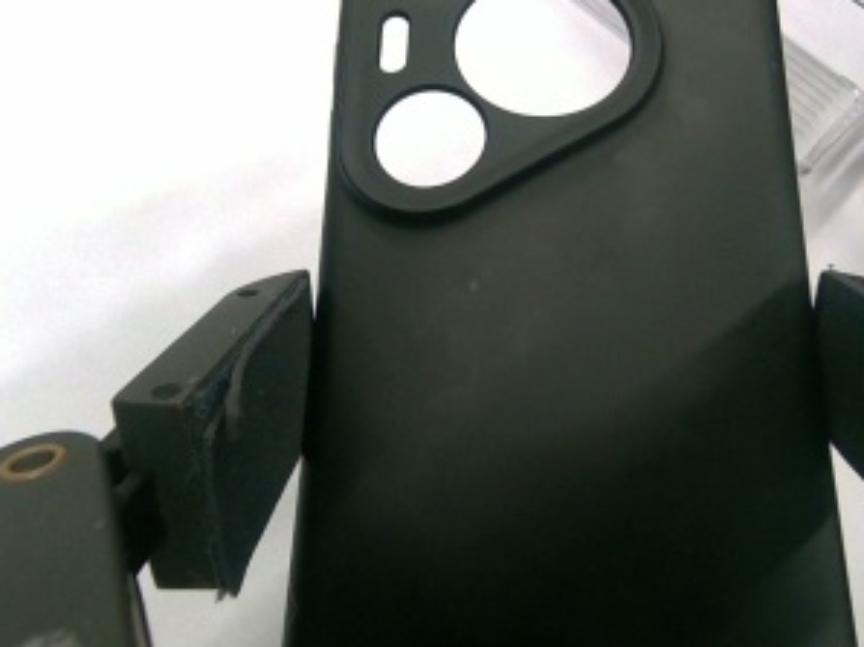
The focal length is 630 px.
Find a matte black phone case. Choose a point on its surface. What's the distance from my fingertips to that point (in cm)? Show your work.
Where the fingertips would meet: at (552, 310), depth ≈ 11.2 cm
Matte black phone case: at (566, 485), depth ≈ 8.8 cm
Ahead = object depth - fingertip depth = 8.8 - 11.2 = -2.4 cm
Right of the fingertips ≈ 0.0 cm
Down from the fingertips ≈ 2.4 cm
Distance = √(ahead² + right² + down²) = √((-2.4)² + 0.0² + 2.4²) = 3.4 cm
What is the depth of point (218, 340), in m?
0.076
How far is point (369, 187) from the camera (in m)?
0.099
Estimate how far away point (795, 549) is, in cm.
8.5
